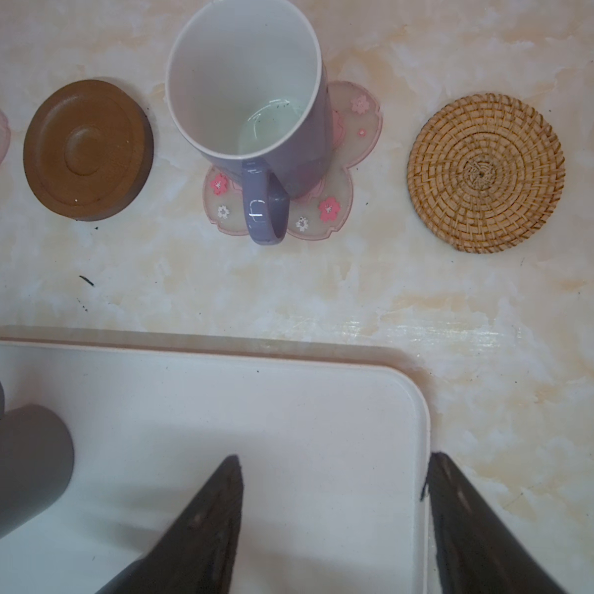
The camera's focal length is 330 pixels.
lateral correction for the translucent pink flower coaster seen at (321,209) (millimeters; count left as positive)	+10
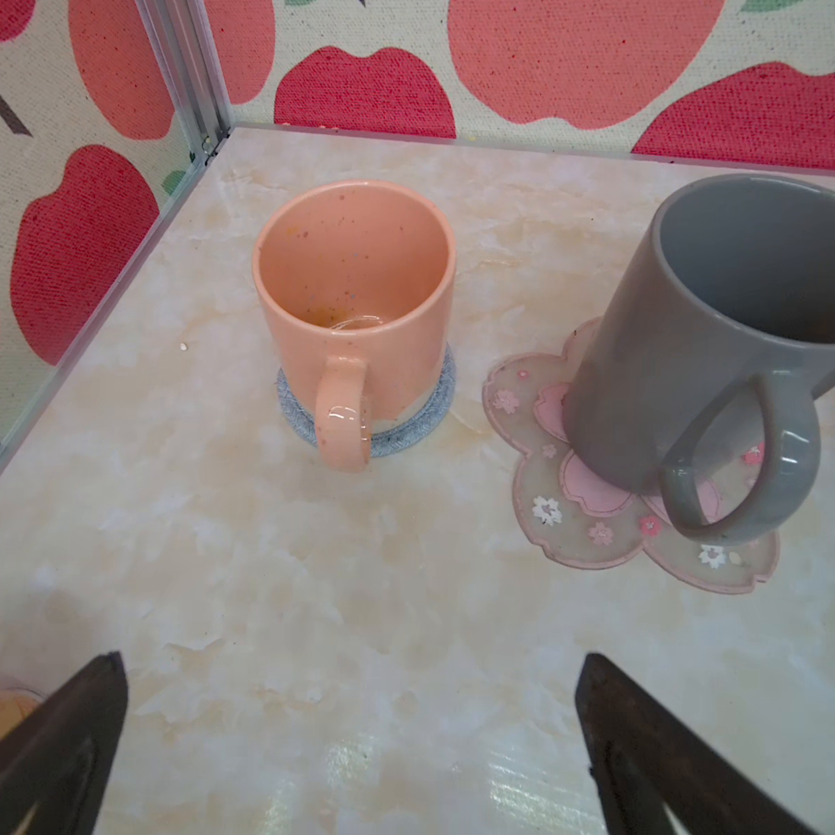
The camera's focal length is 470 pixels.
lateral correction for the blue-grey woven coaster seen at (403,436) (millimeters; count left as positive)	-30
